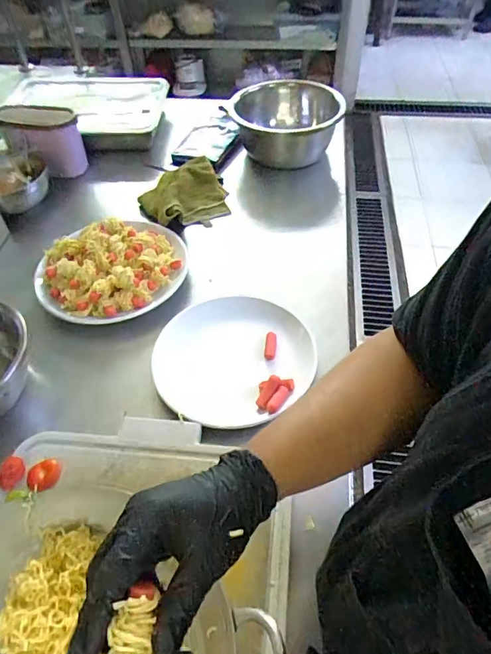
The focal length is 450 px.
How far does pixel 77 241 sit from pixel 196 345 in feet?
1.01

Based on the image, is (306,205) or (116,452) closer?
(116,452)

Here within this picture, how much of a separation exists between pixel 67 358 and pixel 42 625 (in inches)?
15.62

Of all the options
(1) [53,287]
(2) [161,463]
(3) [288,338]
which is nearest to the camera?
(2) [161,463]

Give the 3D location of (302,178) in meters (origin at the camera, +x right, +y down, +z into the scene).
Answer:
(0.130, -0.335, 1.025)

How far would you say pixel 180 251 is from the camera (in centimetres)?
82.3

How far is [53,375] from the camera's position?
0.72m

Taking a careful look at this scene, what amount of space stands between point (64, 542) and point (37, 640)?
87 millimetres

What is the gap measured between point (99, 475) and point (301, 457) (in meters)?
0.30

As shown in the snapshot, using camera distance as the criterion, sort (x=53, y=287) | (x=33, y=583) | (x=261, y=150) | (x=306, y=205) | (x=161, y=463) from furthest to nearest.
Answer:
1. (x=306, y=205)
2. (x=261, y=150)
3. (x=53, y=287)
4. (x=161, y=463)
5. (x=33, y=583)

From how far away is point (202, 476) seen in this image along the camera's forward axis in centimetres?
32.5

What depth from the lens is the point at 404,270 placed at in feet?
6.97

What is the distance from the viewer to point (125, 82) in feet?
4.03

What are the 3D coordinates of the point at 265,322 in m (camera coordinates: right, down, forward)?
(0.031, -0.008, 0.696)

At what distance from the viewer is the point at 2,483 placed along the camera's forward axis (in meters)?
0.53

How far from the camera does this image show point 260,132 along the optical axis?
948 mm

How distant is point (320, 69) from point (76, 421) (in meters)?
2.07

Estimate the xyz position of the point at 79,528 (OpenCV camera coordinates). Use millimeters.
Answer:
(-175, 213, 478)

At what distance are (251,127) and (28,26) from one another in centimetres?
119.0

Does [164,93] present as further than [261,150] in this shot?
Yes

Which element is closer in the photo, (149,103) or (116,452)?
(116,452)

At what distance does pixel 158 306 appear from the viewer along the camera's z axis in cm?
73.6

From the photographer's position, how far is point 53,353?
71.9 cm
